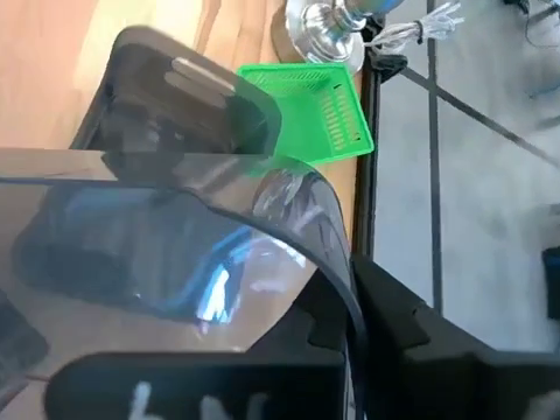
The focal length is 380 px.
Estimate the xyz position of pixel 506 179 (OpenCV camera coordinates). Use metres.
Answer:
(1.519, -0.207, 2.418)

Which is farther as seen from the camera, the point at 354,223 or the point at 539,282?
the point at 539,282

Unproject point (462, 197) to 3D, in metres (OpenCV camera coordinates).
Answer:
(1.058, -0.071, 2.115)

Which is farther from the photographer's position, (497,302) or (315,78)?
(497,302)

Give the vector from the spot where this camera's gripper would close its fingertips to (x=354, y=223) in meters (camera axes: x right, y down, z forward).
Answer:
(0.078, -0.001, 0.372)

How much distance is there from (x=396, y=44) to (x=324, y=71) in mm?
168

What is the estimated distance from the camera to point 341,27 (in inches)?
17.66

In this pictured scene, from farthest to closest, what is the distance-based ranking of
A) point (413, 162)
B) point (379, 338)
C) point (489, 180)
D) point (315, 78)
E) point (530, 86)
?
point (530, 86) > point (489, 180) > point (413, 162) > point (315, 78) > point (379, 338)

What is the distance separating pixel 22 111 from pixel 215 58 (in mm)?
195

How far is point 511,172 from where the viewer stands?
97.34 inches

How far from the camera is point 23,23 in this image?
13.26 inches

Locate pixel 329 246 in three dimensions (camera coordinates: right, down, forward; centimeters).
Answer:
(1.1, 0.8, 8.1)

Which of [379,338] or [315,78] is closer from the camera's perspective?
[379,338]

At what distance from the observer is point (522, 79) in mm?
2846

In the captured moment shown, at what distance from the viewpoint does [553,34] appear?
318.7 cm

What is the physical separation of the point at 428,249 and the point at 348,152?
5.194 ft

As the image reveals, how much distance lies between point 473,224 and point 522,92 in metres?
1.436

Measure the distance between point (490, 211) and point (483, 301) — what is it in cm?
56.7

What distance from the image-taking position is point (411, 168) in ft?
6.322

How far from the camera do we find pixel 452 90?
7.547ft

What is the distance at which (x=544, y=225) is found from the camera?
100.31 inches

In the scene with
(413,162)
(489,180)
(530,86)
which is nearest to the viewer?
(413,162)

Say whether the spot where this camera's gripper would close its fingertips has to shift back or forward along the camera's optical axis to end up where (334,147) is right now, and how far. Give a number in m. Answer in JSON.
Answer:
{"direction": "forward", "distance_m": 0.373}

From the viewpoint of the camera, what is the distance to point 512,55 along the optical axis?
2852 mm

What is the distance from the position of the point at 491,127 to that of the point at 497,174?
33.7 centimetres

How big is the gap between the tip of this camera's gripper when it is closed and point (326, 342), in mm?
51

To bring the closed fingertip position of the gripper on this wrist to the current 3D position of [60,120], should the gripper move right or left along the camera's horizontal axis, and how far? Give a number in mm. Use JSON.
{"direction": "left", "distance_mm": 206}
